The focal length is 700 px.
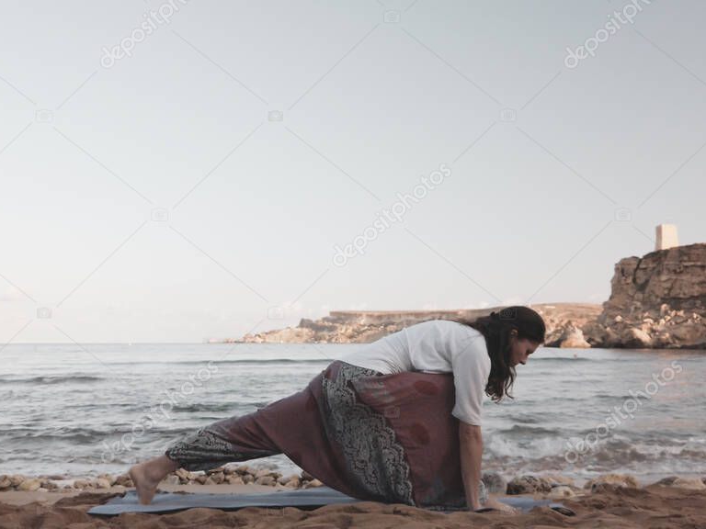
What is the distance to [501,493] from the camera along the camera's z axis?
15.8ft

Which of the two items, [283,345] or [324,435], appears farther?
[283,345]

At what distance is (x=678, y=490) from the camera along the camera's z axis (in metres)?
4.44

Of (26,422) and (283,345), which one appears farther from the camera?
(283,345)

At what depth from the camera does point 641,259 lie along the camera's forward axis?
165 feet

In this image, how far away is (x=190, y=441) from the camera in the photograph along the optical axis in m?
3.75

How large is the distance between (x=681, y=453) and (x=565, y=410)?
170 inches

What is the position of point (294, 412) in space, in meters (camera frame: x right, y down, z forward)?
(-0.31, 0.80, 3.76)

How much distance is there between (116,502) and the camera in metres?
3.85

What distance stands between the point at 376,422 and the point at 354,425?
0.12 m

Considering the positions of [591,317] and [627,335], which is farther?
[591,317]

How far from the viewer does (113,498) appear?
4060 millimetres

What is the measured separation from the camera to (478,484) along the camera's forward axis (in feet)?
11.8

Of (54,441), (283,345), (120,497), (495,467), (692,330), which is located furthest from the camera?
(283,345)

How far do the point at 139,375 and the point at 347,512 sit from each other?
19.2 metres

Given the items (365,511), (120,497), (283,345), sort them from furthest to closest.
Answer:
(283,345), (120,497), (365,511)

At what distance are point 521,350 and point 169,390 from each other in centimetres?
1359

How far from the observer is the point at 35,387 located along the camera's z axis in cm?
1607

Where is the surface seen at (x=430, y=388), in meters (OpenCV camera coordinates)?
(0.40, 0.63, 3.58)

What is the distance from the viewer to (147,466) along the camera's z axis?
3.80 m

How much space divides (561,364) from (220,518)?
982 inches

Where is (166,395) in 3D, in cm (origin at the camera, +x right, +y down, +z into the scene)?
(-381, 268, 1428)

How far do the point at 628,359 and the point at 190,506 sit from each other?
30.0m
